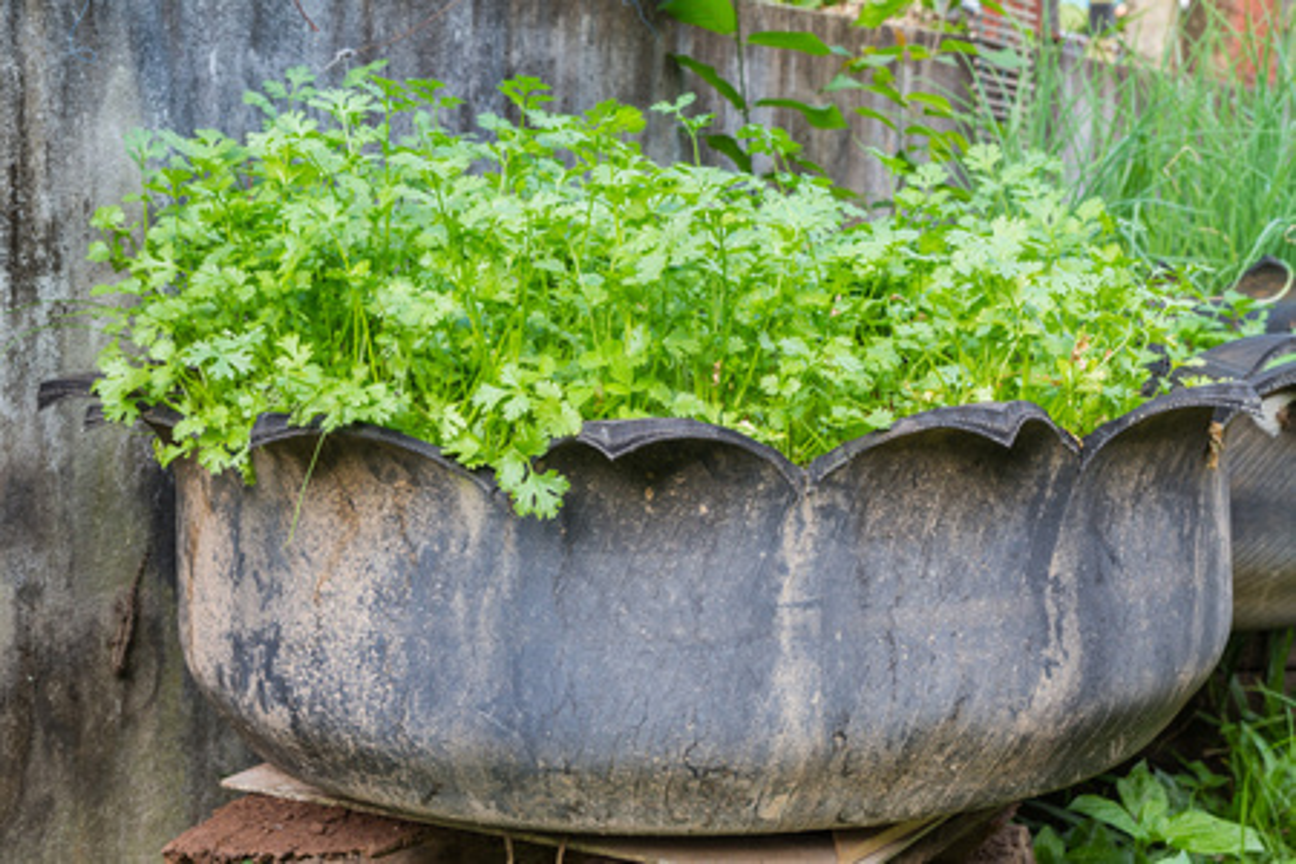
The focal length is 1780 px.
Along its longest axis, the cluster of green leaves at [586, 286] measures 66.0 centimetres.
